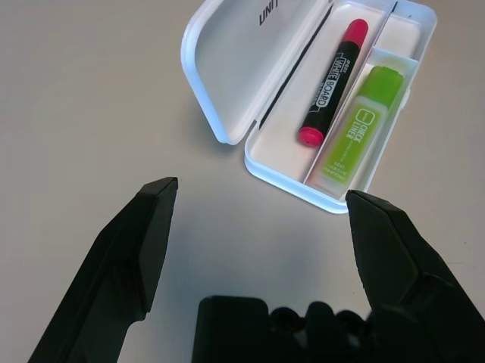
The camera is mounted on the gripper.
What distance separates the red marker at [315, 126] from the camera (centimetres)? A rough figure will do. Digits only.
21
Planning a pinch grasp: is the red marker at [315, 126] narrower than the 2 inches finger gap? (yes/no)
yes
